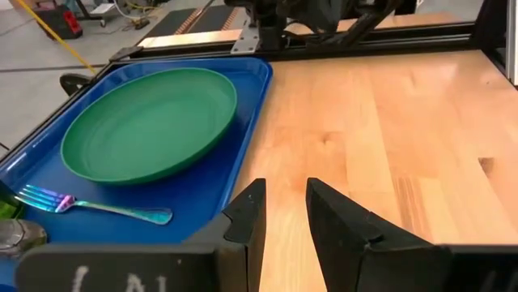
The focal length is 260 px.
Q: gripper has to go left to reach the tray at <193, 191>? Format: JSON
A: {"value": true}
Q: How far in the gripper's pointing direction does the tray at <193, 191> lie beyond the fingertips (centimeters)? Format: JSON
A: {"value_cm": 18.8}
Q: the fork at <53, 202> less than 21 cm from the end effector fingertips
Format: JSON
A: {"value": false}
